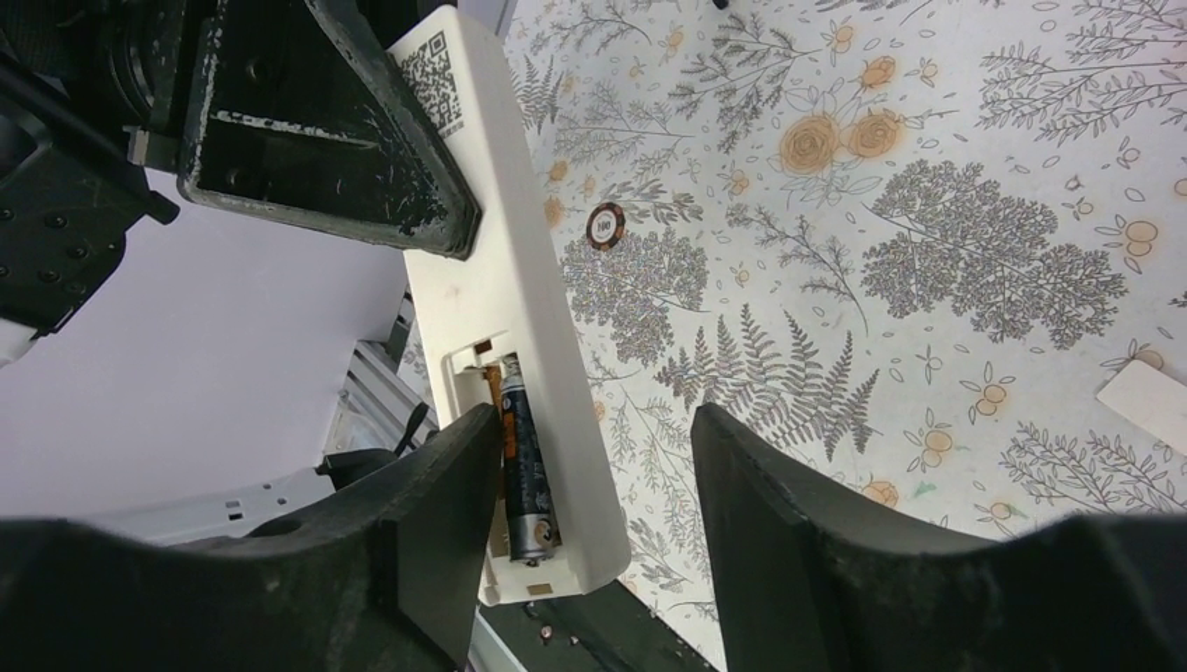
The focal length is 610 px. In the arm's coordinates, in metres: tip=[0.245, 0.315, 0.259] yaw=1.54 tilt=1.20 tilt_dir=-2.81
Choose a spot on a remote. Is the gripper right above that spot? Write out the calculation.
Remote: pixel (497, 301)
Spot straight below the gripper: (595, 417)
Gap right in the picture ≈ -0.008 m
Gap up in the picture ≈ 0.026 m
Picture right, in the arm's axes = (cos(yaw), sin(yaw)) = (cos(1.54), sin(1.54)) = (0.031, 1.000)
Picture up, in the arm's axes = (-sin(yaw), cos(yaw)) = (-1.000, 0.031)
Move = gap right * picture right + gap up * picture up = -0.008 * (0.031, 1.000) + 0.026 * (-1.000, 0.031) = (-0.026, -0.007) m
Goal = tip + move = (0.245, 0.315) + (-0.026, -0.007) = (0.219, 0.308) m
Distance to move = sqrt((-0.026)^2 + (-0.007)^2) = 0.027 m
Lined up (within 0.02 m)? 0.027 >= 0.02, so no
